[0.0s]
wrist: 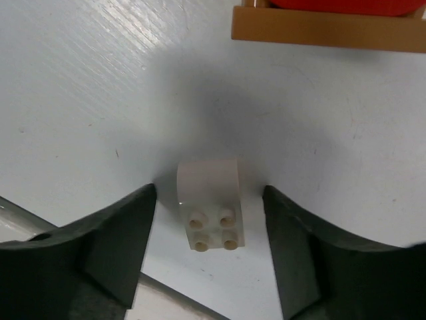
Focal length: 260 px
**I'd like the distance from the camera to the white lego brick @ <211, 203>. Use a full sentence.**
The distance between the camera and the white lego brick @ <211, 203> comes out to 13.2 cm.

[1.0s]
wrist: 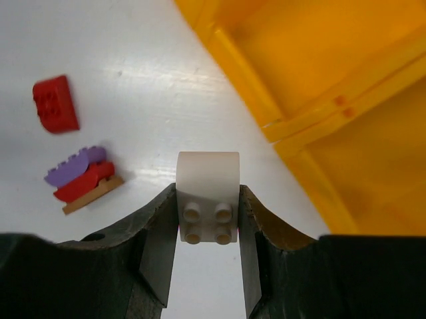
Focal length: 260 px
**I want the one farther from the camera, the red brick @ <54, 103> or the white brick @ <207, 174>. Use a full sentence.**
Given the red brick @ <54, 103> and the white brick @ <207, 174>, the farther one from the lens is the red brick.

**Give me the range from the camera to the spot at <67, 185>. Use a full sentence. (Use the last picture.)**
As far as I can tell, the spot at <67, 185> is 27.4 cm from the camera.

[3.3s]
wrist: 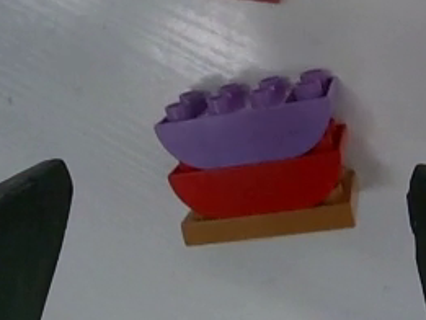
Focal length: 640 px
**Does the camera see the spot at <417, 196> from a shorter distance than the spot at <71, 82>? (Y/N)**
Y

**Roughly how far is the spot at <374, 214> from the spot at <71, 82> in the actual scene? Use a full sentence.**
The actual distance between the spot at <374, 214> and the spot at <71, 82> is close to 13.4 cm.

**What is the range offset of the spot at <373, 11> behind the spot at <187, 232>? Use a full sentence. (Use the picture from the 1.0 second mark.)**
The distance from the camera to the spot at <373, 11> minus the distance to the spot at <187, 232> comes out to 8.3 cm.

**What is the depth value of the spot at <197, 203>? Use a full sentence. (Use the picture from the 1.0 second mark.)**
From the lens, the spot at <197, 203> is about 13.6 cm away.

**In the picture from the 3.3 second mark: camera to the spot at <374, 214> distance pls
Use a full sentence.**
The distance from the camera to the spot at <374, 214> is 25.2 cm.

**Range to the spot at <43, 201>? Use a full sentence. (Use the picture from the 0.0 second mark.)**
Along the camera's viewing axis, the spot at <43, 201> is 16.1 cm out.

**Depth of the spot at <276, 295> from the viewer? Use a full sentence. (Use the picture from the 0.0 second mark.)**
From where the picture was taken, the spot at <276, 295> is about 19.8 cm away.

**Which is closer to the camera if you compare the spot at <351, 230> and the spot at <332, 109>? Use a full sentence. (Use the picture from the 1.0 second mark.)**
Looking at the spot at <351, 230> and the spot at <332, 109>, the camera sits closer to the spot at <332, 109>.

